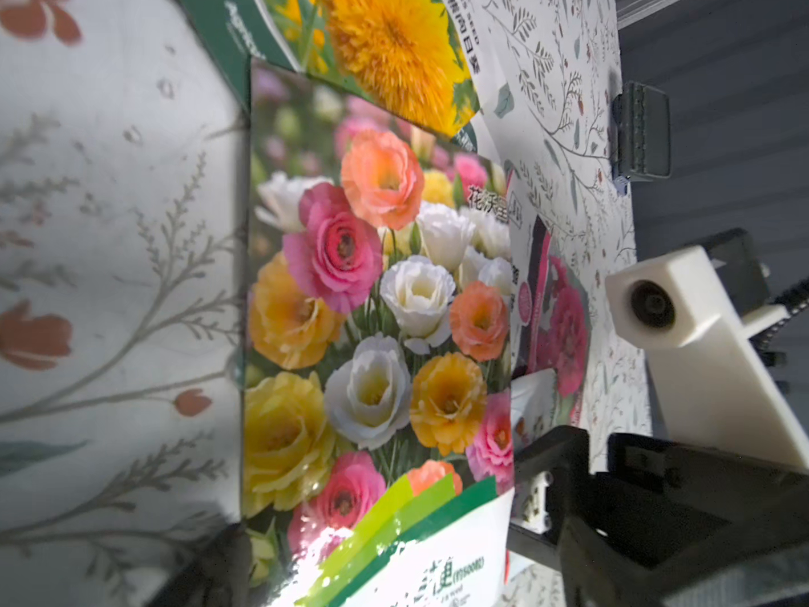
### In end-effector terms, how much left/right and up/down until the tool tip points at the mixed-bloom packet at (372, 315)? Round it. Reply in plain English.
0.01 metres left and 0.03 metres up, then it's aligned.

### Along the approach direction, how far must the gripper still advance to reach the mixed-bloom packet at (372, 315)? Round it. Reply in plain English.
Estimated 0.05 metres.

